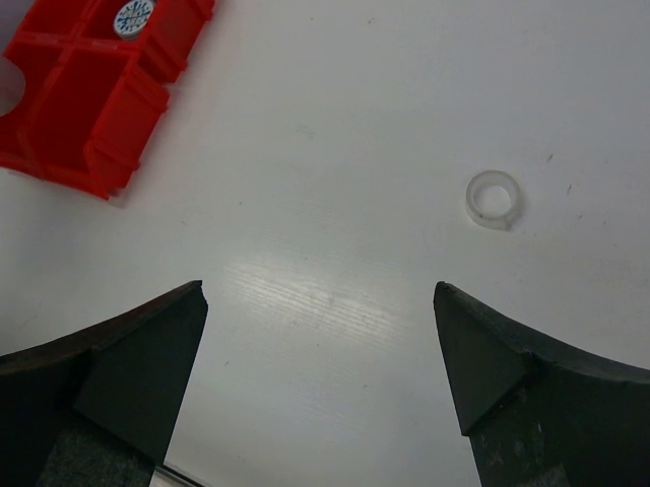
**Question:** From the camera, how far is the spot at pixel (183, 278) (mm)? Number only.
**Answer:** 453

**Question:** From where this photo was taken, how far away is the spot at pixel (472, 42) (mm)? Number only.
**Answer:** 448

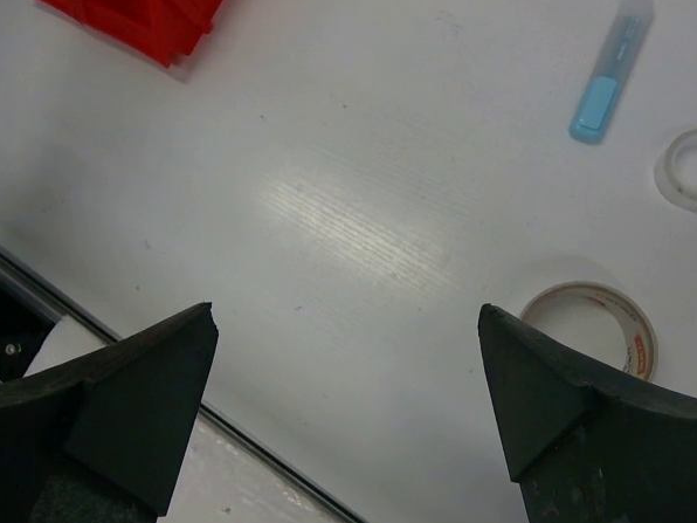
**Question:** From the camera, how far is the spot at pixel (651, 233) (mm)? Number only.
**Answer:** 318

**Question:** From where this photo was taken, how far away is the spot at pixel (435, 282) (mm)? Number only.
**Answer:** 354

